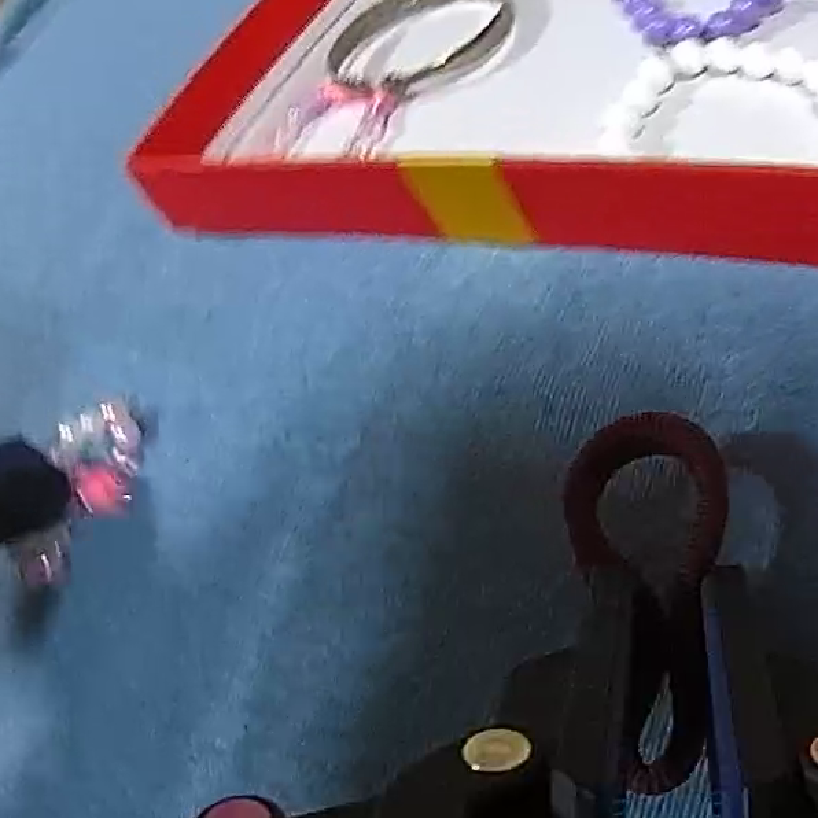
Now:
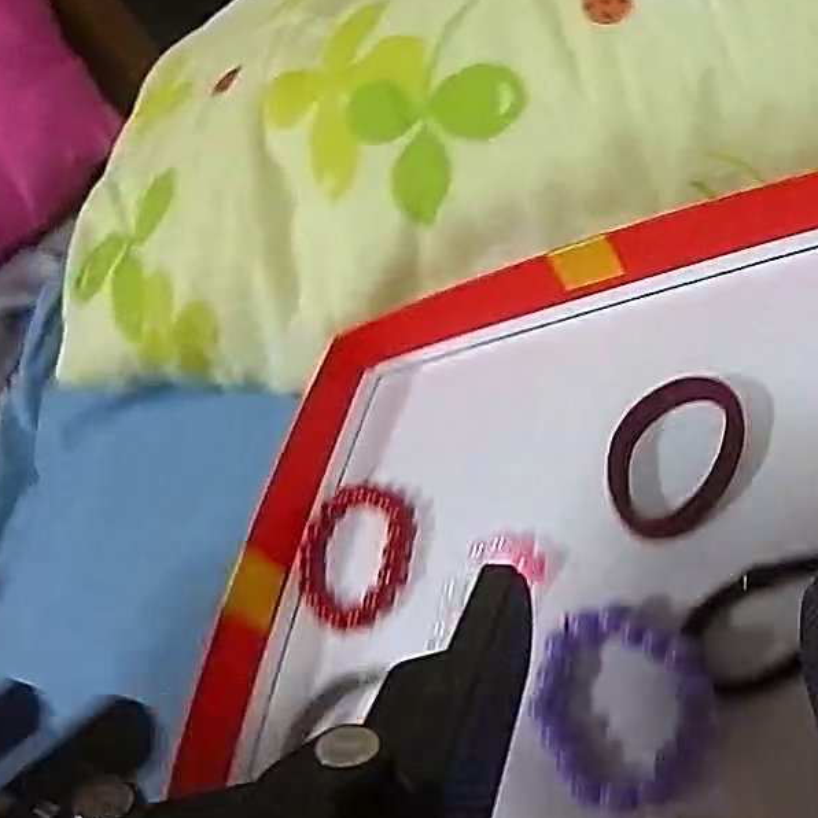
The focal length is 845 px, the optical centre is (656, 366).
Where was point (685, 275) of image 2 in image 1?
out of view
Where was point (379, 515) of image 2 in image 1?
out of view
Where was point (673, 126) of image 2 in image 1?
out of view
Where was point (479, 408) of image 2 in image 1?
out of view
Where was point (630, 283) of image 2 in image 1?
out of view
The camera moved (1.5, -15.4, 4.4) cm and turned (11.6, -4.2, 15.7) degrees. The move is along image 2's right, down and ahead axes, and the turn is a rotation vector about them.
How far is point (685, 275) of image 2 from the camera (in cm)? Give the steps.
Same point in image 1: out of view, so can't triangulate
Depth by eye ≈ 30.8 cm
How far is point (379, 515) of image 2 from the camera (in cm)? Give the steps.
Same point in image 1: out of view, so can't triangulate
Depth by eye ≈ 30.7 cm
